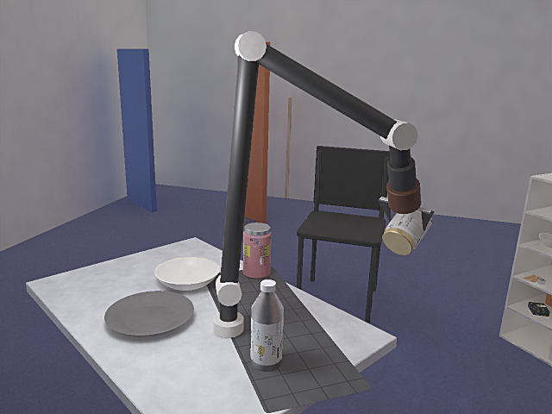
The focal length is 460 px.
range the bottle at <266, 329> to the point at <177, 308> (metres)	0.34
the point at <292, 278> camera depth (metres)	2.93
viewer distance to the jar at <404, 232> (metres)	1.05
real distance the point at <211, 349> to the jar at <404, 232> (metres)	0.51
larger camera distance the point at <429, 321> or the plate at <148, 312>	point at <429, 321>
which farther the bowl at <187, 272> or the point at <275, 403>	bowl at <187, 272>
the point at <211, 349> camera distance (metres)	1.01
